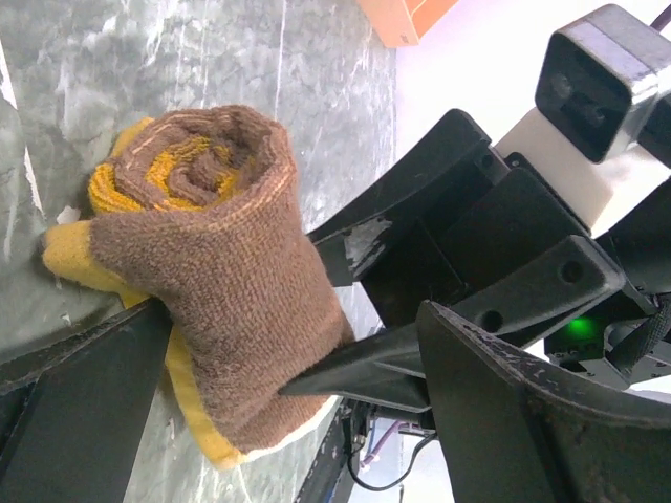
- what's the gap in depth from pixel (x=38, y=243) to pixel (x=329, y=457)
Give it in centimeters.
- 29 centimeters.
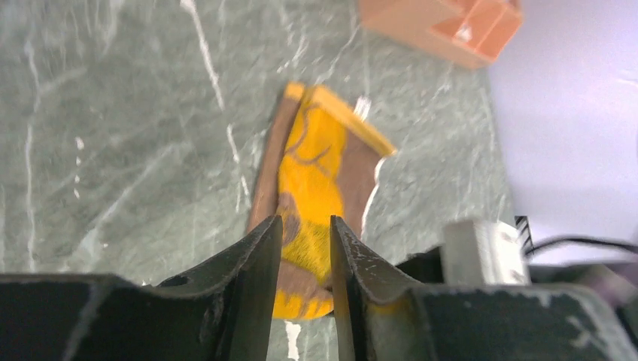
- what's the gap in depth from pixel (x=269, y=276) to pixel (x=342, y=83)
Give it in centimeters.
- 25 centimeters.
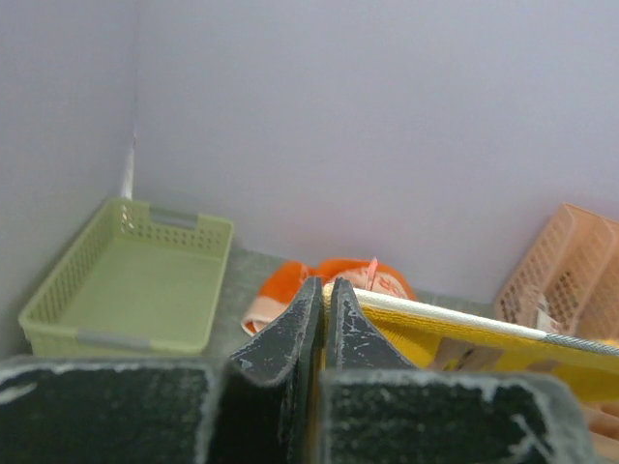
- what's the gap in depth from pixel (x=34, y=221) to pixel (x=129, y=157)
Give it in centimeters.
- 24 centimeters.
